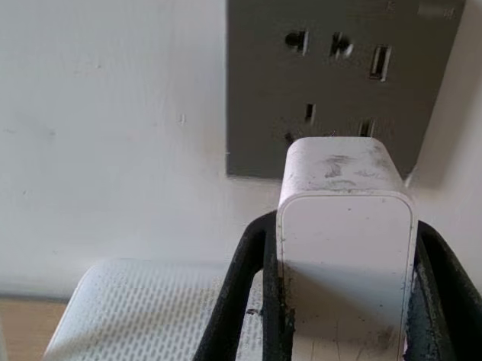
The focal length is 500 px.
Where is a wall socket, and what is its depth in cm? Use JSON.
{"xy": [339, 44], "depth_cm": 19.9}
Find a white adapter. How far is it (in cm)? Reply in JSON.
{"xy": [346, 213], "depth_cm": 10.6}
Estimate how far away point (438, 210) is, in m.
0.268
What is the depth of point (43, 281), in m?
0.292
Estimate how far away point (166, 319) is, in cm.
26.2
